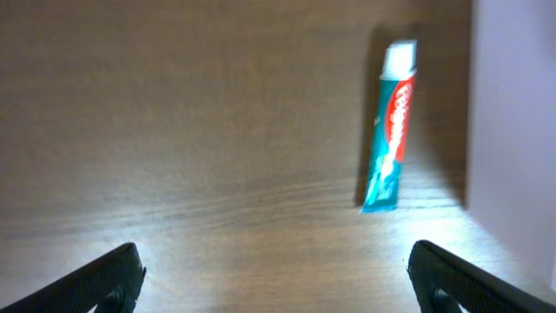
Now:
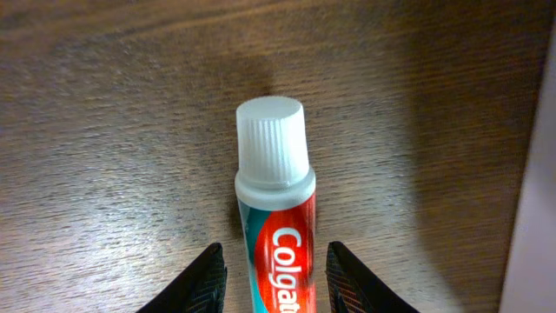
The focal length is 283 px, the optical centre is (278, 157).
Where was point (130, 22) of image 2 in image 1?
[336, 22]
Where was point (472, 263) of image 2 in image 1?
[454, 147]
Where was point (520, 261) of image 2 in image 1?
[476, 143]
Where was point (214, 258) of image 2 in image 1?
on the gripper
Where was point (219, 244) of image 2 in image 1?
on the gripper
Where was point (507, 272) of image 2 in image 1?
[471, 153]
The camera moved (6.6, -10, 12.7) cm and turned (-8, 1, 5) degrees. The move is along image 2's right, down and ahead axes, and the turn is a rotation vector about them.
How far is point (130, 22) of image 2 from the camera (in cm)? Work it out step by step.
Same point in image 1: (336, 22)
Lens distortion: small
Without the rotation = (336, 22) rotated by (8, -1, -5) degrees = (321, -35)
Parallax in x = 321 - 130 = 191 px
Pixels from centre = 321 - 278 = 43 px
Depth = (focal length * move right - pixels from centre * move ahead) / parallax = (283 * 6.6 - 43 * 12.7) / 191 = (1867.8 - 546.1) / 191 = 1321.7 / 191 = 6.9 cm
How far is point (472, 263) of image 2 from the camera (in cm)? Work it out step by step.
Same point in image 1: (454, 147)
Lens distortion: small
Without the rotation = (454, 147) rotated by (8, -1, -5) degrees = (447, 92)
Parallax in y = 92 - 263 = -171 px
Pixels from centre = 92 - 157 = -65 px
Depth = (focal length * move down - pixels from centre * move ahead) / parallax = (283 * (-10) - (-65) * 12.7) / (-171) = (-2830 - (-825.5)) / (-171) = -2004.5 / (-171) = 11.7 cm
